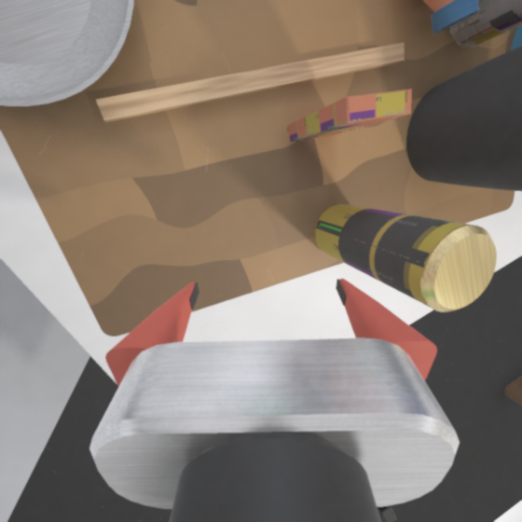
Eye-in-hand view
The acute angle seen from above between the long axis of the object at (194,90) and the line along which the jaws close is 12 deg.
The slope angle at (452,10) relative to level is 55 deg.
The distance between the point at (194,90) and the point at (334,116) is 4.2 inches.
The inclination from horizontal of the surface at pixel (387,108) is 0 deg.
